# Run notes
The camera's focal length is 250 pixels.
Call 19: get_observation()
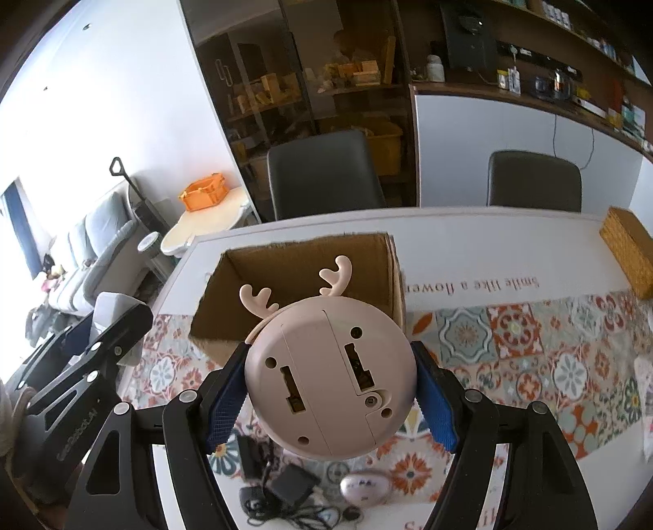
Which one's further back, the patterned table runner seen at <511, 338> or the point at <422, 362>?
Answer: patterned table runner seen at <511, 338>
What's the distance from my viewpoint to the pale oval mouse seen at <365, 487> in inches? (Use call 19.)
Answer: 8.2
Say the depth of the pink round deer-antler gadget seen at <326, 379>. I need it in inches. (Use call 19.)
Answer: 3.3
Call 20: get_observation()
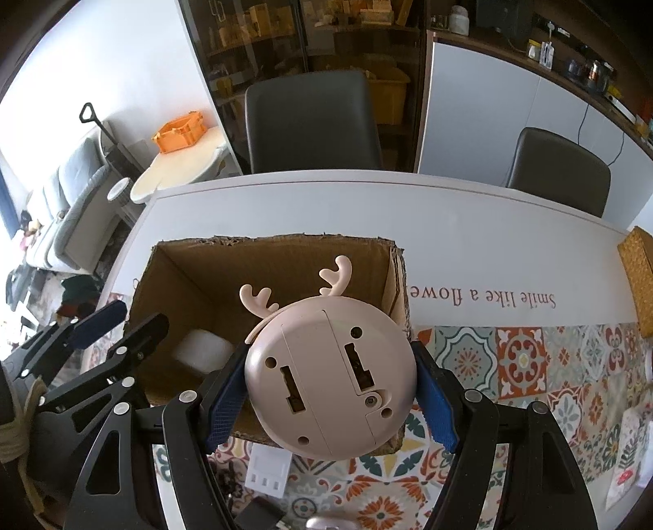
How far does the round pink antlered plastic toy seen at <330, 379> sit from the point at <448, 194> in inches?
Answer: 16.8
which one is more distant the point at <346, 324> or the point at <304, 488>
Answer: point at <304, 488>
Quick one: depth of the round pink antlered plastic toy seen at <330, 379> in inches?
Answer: 3.3
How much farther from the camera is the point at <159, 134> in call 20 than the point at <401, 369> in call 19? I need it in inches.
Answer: 36.0
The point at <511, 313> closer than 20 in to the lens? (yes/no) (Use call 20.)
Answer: yes
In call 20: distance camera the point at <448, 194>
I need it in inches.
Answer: 15.8
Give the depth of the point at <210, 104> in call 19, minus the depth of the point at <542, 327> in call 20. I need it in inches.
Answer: 22.0
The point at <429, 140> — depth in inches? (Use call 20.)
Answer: 29.8
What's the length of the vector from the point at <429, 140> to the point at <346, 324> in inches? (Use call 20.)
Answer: 36.2
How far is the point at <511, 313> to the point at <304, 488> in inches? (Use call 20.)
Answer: 14.0
